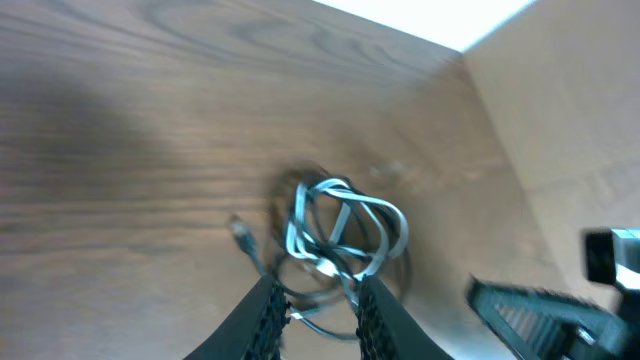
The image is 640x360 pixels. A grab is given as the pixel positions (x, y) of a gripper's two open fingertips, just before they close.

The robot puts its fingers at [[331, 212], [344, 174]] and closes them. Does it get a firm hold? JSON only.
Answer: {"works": true}

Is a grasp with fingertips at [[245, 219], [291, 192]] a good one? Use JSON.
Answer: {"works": false, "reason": "finger_hits_object"}

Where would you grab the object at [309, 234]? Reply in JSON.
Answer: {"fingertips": [[334, 292], [346, 233]]}

